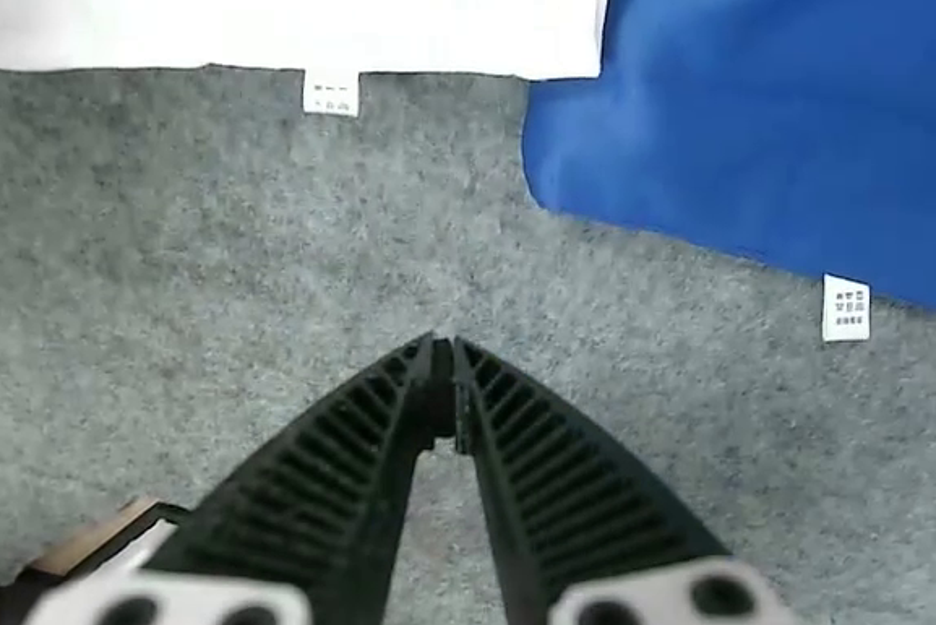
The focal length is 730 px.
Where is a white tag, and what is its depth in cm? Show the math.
Pixel: (849, 297)
Edge pixels: (846, 280), (846, 340)
Size in the image = 340 - 280 = 60 px
Physical size: about 1.8 cm
Depth = focal length * physical size / size in the image = 730 * 1.8 / 60 = 21.9 cm
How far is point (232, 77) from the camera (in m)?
0.200
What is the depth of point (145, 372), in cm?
23.6
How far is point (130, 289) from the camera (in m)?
0.226
